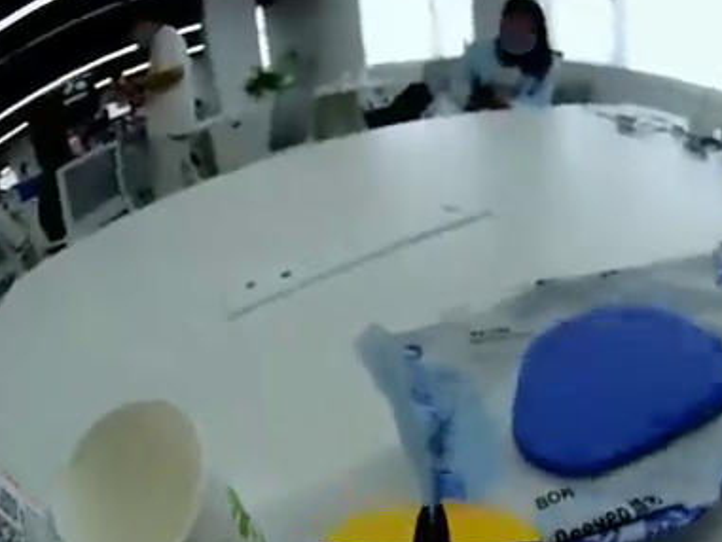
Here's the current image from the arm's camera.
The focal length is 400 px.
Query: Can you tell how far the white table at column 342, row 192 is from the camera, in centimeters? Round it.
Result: 55 cm
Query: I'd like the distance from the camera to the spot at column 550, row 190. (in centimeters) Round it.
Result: 47 cm
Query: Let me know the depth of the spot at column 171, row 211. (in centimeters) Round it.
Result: 67 cm
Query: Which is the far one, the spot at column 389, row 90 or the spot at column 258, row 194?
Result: the spot at column 389, row 90
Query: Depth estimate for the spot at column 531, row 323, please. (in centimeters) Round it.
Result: 18 cm
